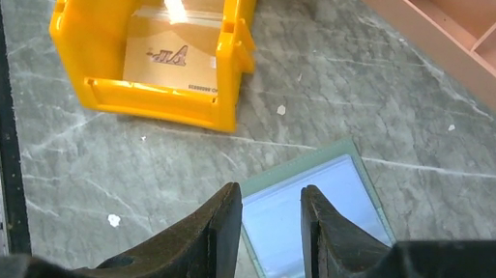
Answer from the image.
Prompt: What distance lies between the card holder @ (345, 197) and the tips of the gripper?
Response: 5.7 in.

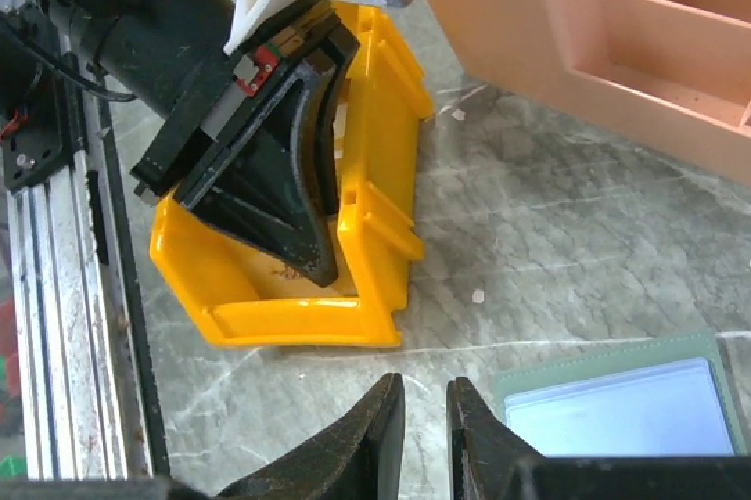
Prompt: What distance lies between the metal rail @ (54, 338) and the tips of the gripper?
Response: 15.2 in.

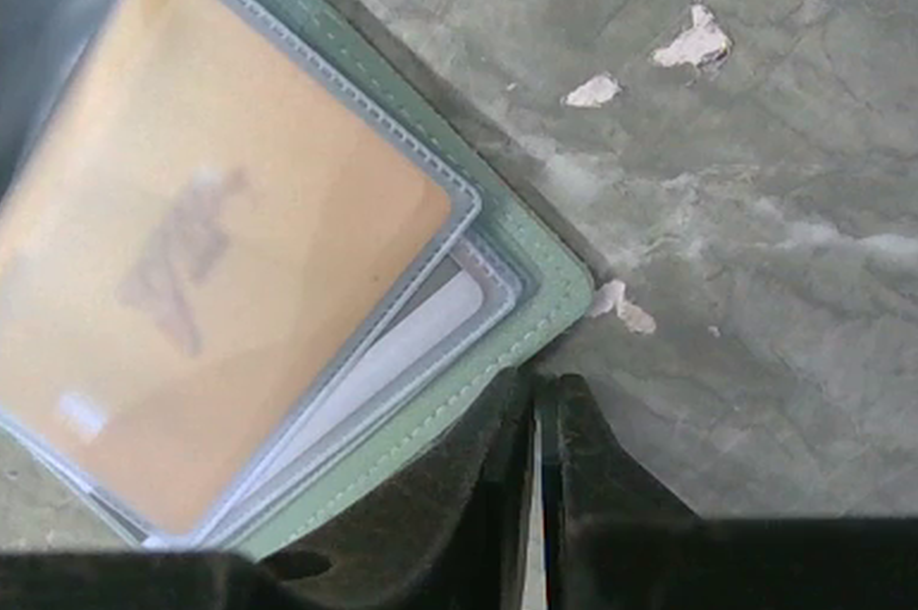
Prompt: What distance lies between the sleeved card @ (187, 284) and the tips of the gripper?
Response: 2.3 in.

